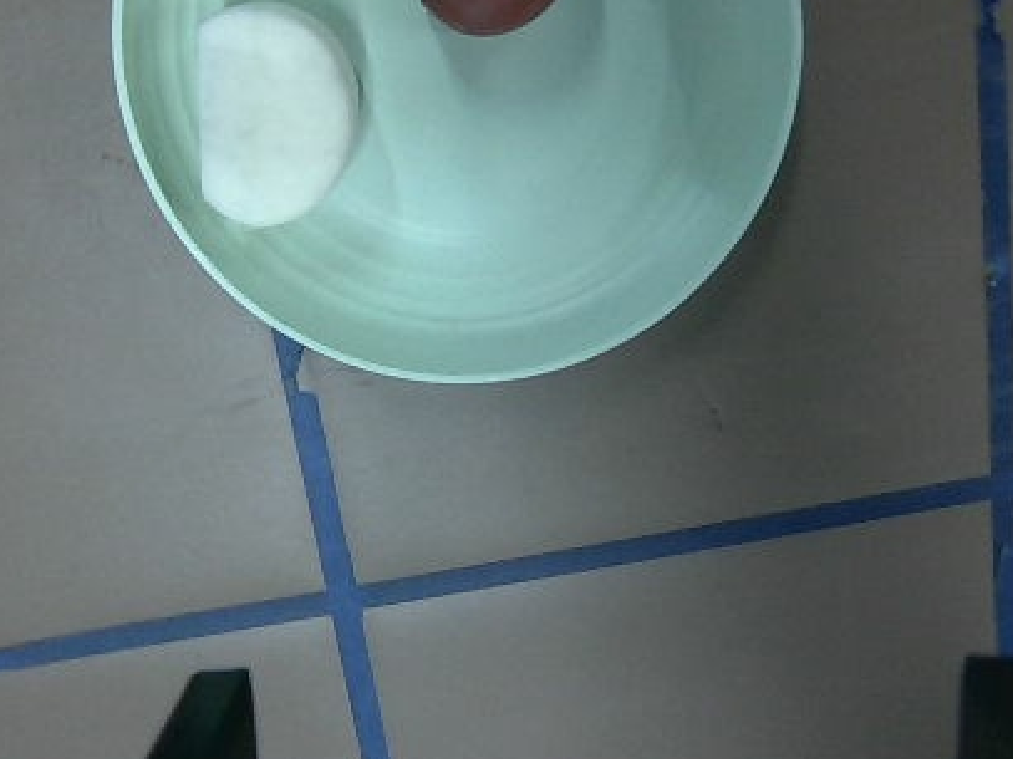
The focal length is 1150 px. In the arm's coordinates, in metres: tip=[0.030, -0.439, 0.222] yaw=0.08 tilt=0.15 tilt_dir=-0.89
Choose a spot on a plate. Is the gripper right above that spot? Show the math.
Plate: at (548, 180)
Spot straight below the gripper: (494, 306)
Error right in the image ≈ 0.019 m
Error up in the image ≈ 0.039 m
Image right, in the arm's axes = (cos(yaw), sin(yaw)) = (cos(0.08), sin(0.08)) = (0.997, 0.080)
Image up, in the arm's axes = (-sin(yaw), cos(yaw)) = (-0.080, 0.997)
Move = error right · image right + error up · image up = 0.019 · (0.997, 0.080) + 0.039 · (-0.080, 0.997) = (0.016, 0.040) m
Target = tip + move = (0.030, -0.439) + (0.016, 0.040) = (0.046, -0.399) m
Length of the move = √(0.016² + 0.040²) = 0.043 m
Lined up (within 0.02 m)? 0.043 ≥ 0.02, so no
